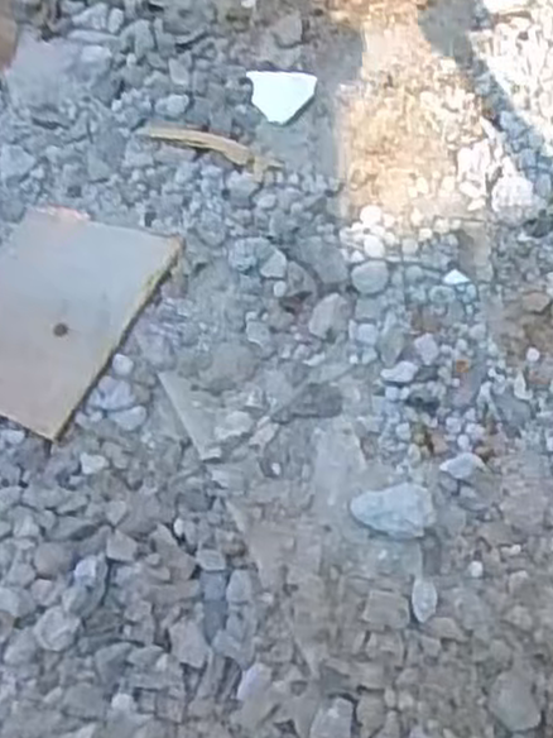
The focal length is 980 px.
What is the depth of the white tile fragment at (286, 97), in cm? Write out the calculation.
Endpoints: (247, 78), (317, 78)
Physical size ≈ 5.1 cm
Apparent size = 317 - 247 = 70 px
Distance = focal length * physical size / apparent size = 980 * 5.1 / 70 = 71.4 cm
